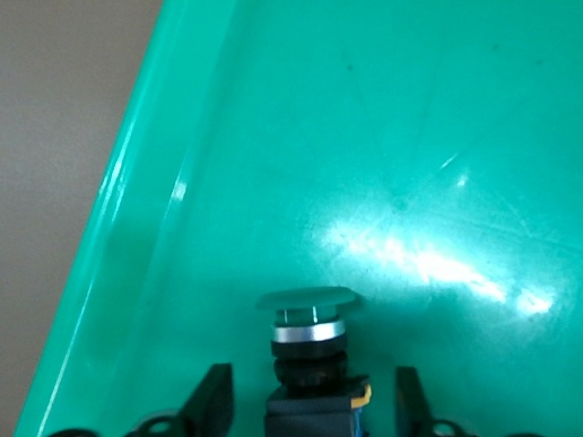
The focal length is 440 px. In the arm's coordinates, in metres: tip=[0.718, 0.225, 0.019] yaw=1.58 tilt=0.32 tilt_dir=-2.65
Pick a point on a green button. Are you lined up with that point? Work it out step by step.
Green button: pixel (312, 381)
Going straight down, the gripper lands at: (316, 389)
Gap right in the image ≈ 0.000 m
Gap up in the image ≈ 0.004 m
Image right, in the arm's axes = (cos(yaw), sin(yaw)) = (cos(1.58), sin(1.58)) = (-0.009, 1.000)
Image up, in the arm's axes = (-sin(yaw), cos(yaw)) = (-1.000, -0.009)
Move = gap right · image right + gap up · image up = 0.000 · (-0.009, 1.000) + 0.004 · (-1.000, -0.009) = (-0.004, 0.000) m
Goal = tip + move = (0.718, 0.225) + (-0.004, 0.000) = (0.714, 0.225) m
Distance to move = √((-0.004)² + 0.000²) = 0.004 m
Lined up (within 0.02 m)? 0.004 < 0.02, so yes
